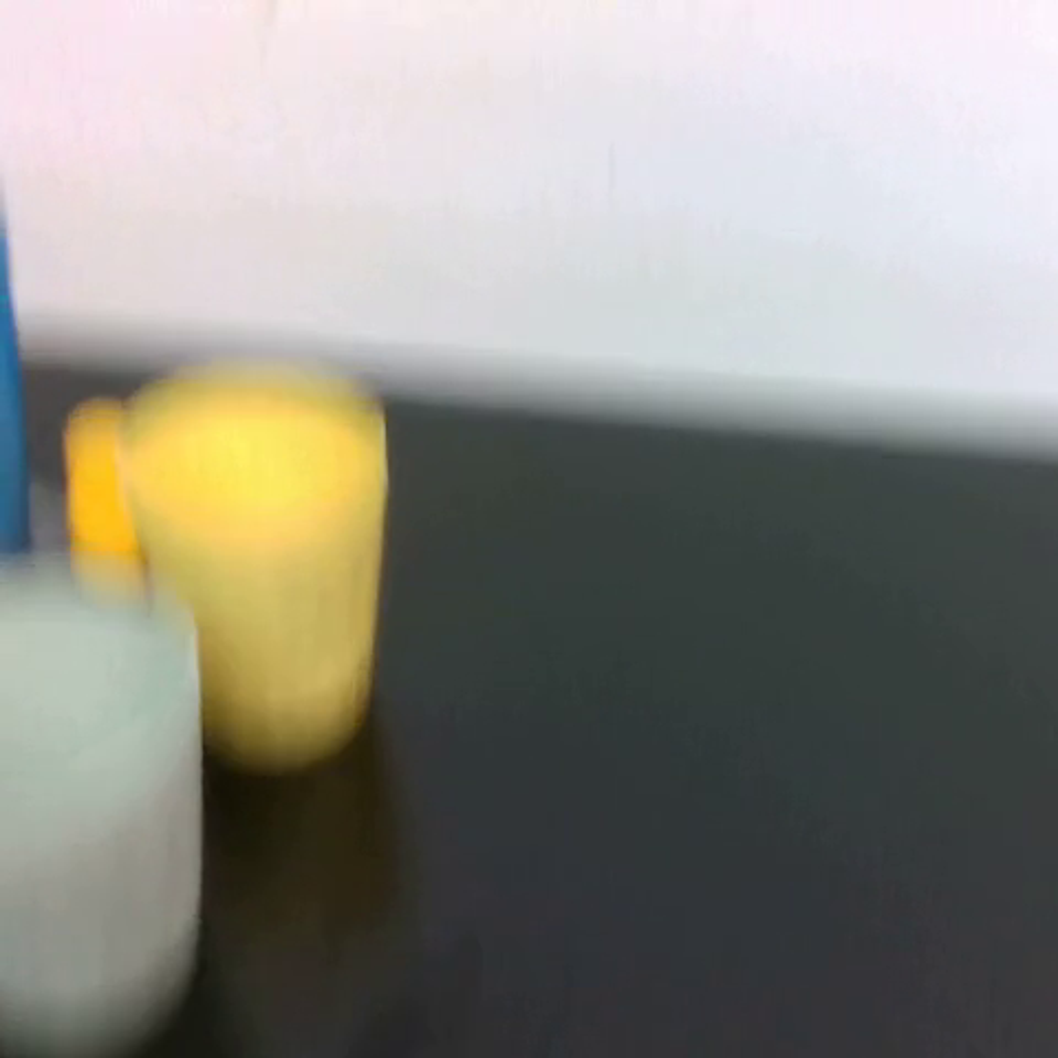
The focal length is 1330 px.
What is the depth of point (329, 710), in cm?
47.7
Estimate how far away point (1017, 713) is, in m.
0.531
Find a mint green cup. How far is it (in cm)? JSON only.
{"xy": [100, 688], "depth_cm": 40.3}
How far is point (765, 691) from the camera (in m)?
0.523
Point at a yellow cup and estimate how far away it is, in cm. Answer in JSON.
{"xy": [252, 463], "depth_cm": 50.1}
